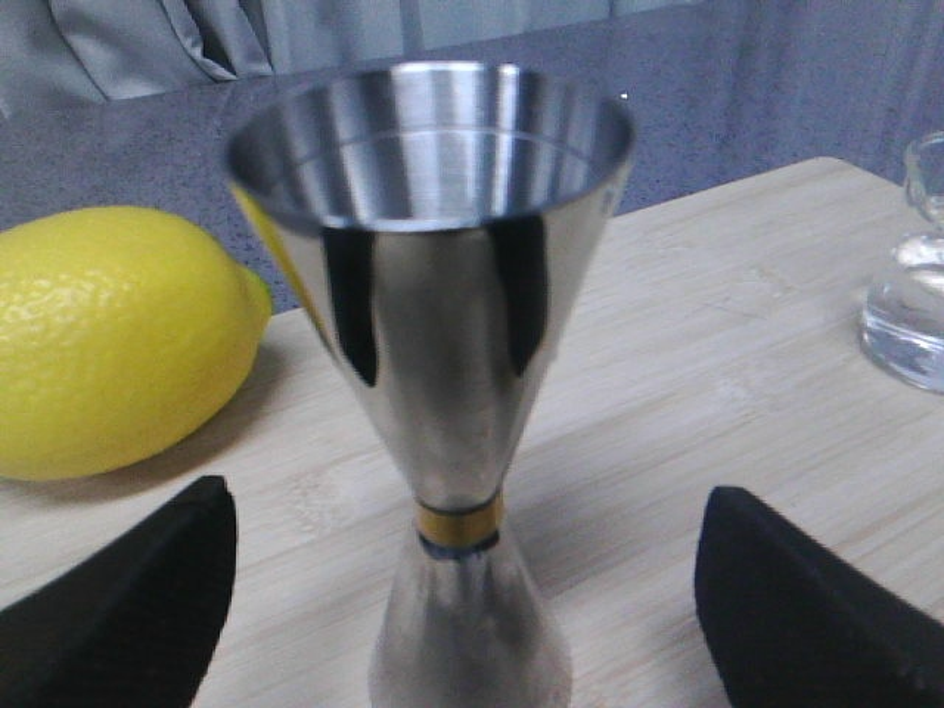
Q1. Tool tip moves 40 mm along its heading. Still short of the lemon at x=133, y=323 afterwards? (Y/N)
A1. Y

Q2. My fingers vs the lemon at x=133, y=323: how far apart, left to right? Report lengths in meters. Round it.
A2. left: 0.08 m

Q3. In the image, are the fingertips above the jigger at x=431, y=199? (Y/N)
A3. N

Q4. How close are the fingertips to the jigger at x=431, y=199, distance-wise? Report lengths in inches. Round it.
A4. ~2 in

